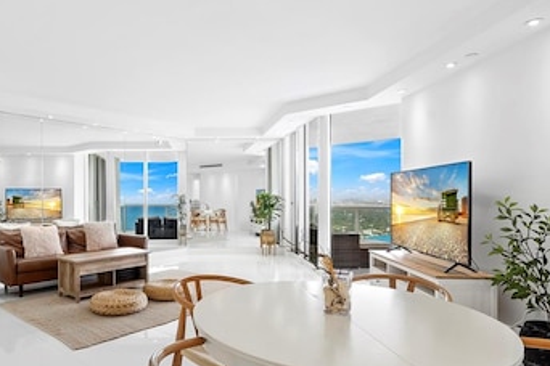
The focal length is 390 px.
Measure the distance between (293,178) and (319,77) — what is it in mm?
3950

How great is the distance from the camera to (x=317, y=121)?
284 inches

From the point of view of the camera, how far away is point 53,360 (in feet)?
8.79

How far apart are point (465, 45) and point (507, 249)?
188 cm

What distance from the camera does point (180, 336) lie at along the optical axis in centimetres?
205

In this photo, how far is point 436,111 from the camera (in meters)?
5.02

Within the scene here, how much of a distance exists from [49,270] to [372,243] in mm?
5365

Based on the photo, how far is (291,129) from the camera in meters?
7.85

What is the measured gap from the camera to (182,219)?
847 centimetres

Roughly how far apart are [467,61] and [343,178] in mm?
3846

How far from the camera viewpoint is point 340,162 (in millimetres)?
7976

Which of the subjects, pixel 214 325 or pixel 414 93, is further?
pixel 414 93

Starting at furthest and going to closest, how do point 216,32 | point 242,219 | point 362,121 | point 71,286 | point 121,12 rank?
point 242,219, point 362,121, point 71,286, point 216,32, point 121,12

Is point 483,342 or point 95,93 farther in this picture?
point 95,93

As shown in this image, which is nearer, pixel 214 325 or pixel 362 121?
pixel 214 325

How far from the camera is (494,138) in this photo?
4.23m

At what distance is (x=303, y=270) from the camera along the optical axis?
7.26m

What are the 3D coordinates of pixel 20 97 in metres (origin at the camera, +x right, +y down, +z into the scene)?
(-3.62, -1.22, 5.00)

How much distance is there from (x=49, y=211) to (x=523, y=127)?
19.7ft

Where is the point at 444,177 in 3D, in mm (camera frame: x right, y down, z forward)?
(1572, -29, 4155)

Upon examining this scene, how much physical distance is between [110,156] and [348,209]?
4652mm

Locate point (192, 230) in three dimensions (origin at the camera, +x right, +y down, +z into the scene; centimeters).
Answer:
(-289, 163, 1269)

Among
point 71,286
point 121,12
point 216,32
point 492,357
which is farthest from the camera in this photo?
point 71,286
